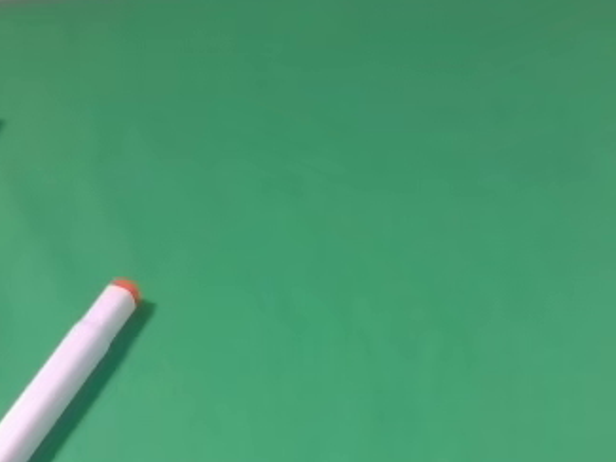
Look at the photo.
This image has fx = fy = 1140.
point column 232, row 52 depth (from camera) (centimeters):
62.3
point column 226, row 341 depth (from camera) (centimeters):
47.2
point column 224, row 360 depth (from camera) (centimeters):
46.4
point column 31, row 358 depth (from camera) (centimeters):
47.1
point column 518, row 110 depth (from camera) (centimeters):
57.1
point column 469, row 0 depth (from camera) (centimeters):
64.2
